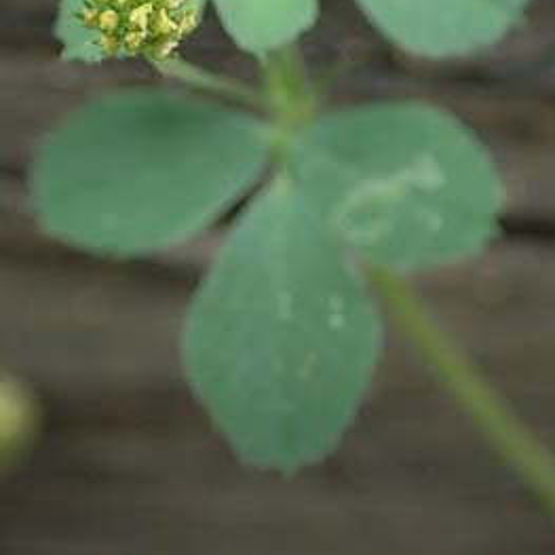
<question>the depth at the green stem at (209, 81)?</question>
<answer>It's 13.1 cm away.</answer>
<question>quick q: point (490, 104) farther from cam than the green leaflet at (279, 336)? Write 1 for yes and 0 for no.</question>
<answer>1</answer>
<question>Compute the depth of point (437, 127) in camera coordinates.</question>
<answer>Looks like 13.8 cm.</answer>
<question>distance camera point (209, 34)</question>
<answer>I'd estimate 15.4 cm.</answer>
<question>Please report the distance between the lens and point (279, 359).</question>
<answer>It's 13.4 cm away.</answer>
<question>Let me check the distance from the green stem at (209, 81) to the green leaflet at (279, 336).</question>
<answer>roughly 1.2 cm</answer>
